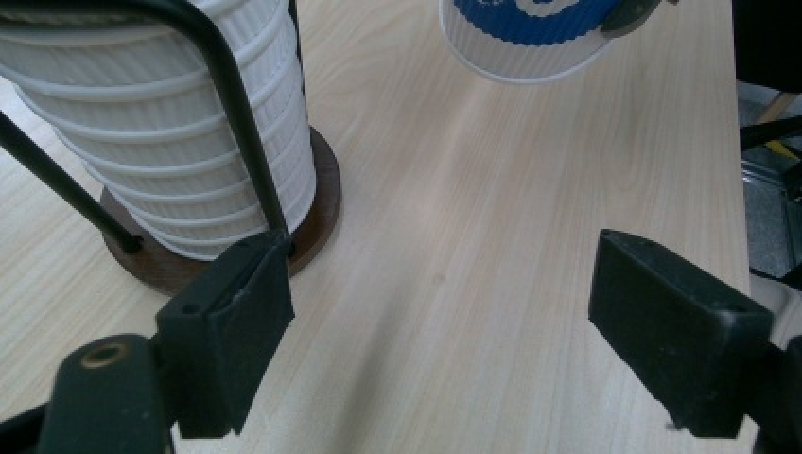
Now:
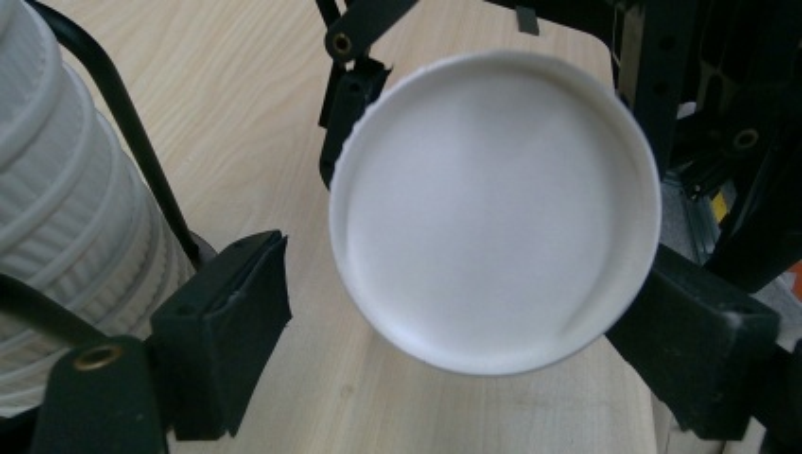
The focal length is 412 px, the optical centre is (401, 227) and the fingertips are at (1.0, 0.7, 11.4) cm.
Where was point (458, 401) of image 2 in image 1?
[546, 305]
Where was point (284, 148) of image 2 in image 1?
[388, 64]
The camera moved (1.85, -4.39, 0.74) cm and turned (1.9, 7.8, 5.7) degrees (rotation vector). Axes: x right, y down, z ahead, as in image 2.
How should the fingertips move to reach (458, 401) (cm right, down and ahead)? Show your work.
In image 1: (546, 305)
Lens distortion: small
Corrected for the turn = (546, 305) rotated by (-1.9, -7.8, -5.7) degrees = (494, 304)
Parallax in y = 304 - 401 = -97 px
Pixels from centre = 304 - 227 = 77 px
Depth = (focal length * move down - pixels from centre * move ahead) / parallax = (412 * (-4.39) - 77 * 0.74) / (-97) = (-1808.68 - 56.98) / (-97) = -1865.66 / (-97) = 19.2 cm
Right of the camera = (x - centre x) * depth / focal length = (458 - 401) * 19.2 / 412 = 2.7 cm
Down from the camera = (y - centre y) * depth / focal length = (401 - 227) * 19.2 / 412 = 8.1 cm
Offset = (right, down, depth) - fingertips = (2.7, 8.1, 19.2) - (1.0, 0.7, 11.4) = (1.7, 7.4, 7.8) cm
If I closed now, would that point be between the fingertips? no
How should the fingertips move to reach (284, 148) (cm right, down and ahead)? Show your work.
In image 1: (388, 64)
Lens distortion: small
Corrected for the turn = (388, 64) rotated by (-1.9, -7.8, -5.7) degrees = (316, 82)
Parallax in y = 82 - 148 = -66 px
Pixels from centre = 82 - 227 = -145 px
Depth = (focal length * move down - pixels from centre * move ahead) / parallax = (412 * (-4.39) - (-145) * 0.74) / (-66) = (-1808.68 - (-107.3)) / (-66) = -1701.38 / (-66) = 25.8 cm
Right of the camera = (x - centre x) * depth / focal length = (284 - 401) * 25.8 / 412 = -7.3 cm
Down from the camera = (y - centre y) * depth / focal length = (148 - 227) * 25.8 / 412 = -4.9 cm
Offset = (right, down, depth) - fingertips = (-7.3, -4.9, 25.8) - (1.0, 0.7, 11.4) = (-8.3, -5.6, 14.4) cm
If I closed now, would that point be between the fingertips? no
